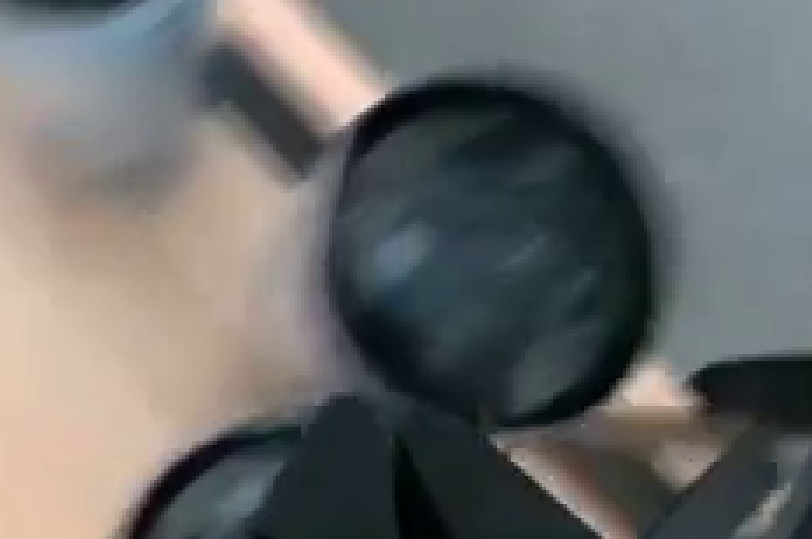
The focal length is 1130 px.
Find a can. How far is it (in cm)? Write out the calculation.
Location: (470, 250)
Edge pixels: (300, 200), (659, 294)
Size in the image = sqrt((659 - 300)**2 + (294 - 200)**2) = 371 px
Physical size ~ 5.4 cm
Distance = focal length * physical size / size in the image = 1130 * 5.4 / 371 = 16.4 cm
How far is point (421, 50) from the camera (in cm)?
123.7
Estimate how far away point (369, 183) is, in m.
0.159
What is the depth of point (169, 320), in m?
0.309
